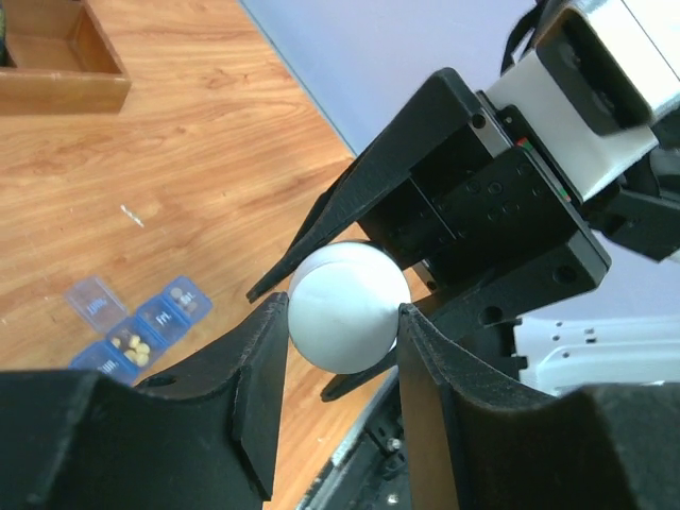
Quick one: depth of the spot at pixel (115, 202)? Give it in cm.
37.4 centimeters

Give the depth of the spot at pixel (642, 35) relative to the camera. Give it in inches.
4.3 inches

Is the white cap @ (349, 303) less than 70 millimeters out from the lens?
no

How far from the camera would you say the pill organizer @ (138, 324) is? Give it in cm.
32.0 centimeters

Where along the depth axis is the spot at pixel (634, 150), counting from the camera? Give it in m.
0.146 meters

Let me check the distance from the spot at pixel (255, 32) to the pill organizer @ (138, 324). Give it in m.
0.528 meters

